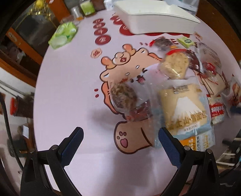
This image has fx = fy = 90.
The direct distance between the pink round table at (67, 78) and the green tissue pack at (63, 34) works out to 24cm.
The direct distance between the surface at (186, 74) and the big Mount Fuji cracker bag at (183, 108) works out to 11cm.
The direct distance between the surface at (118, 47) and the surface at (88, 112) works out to 20cm.
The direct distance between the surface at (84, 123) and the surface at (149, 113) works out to 14cm.
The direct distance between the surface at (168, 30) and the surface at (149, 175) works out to 43cm.
